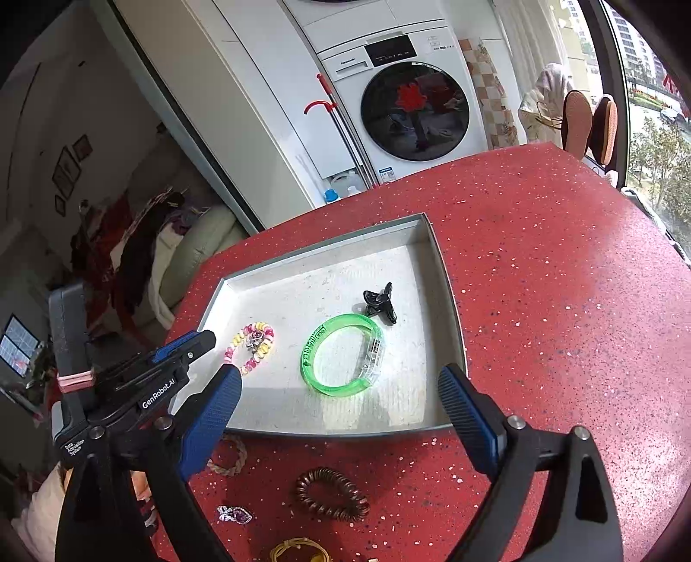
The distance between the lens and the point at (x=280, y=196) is 40.8in.
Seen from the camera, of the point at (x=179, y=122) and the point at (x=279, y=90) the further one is the point at (x=279, y=90).
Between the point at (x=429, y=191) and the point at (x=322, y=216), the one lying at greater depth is the point at (x=322, y=216).
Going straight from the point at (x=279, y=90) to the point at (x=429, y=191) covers 41.1in.
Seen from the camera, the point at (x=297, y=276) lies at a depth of 13.3in.
